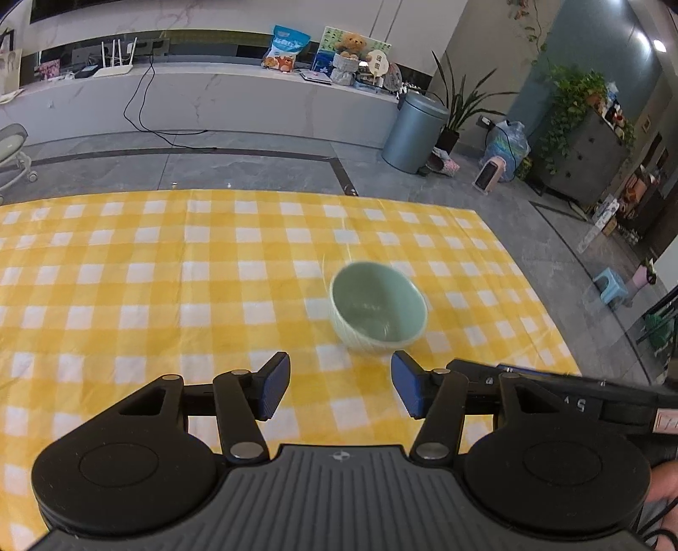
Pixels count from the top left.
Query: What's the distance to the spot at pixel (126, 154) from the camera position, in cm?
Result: 98.9 cm
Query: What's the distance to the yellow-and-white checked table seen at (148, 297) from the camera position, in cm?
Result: 25.3 cm
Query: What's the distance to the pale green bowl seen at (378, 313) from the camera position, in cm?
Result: 31.3 cm
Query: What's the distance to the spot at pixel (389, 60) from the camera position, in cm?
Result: 141.4 cm
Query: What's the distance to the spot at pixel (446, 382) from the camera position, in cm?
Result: 9.1 cm
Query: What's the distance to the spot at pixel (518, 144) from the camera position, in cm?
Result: 174.7 cm
